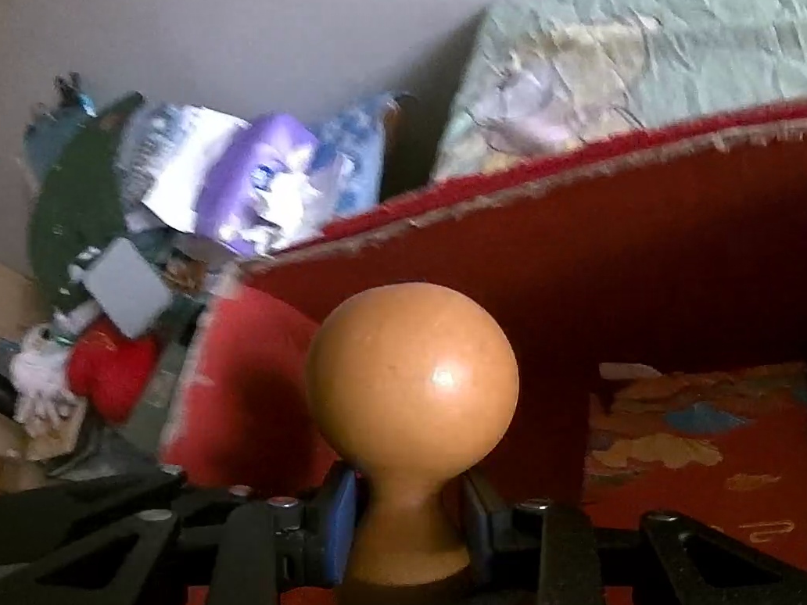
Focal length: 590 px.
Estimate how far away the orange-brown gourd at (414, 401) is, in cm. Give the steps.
Actual size ~ 6.8 cm
Endpoints: (397, 284), (444, 593)
Size in the image = sqrt((444 - 397)**2 + (593 - 284)**2) = 313 px
Distance = focal length * actual size / size in the image = 590 * 6.8 / 313 = 12.8 cm
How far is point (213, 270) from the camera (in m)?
0.58
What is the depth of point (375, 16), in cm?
56.5
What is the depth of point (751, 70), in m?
0.28
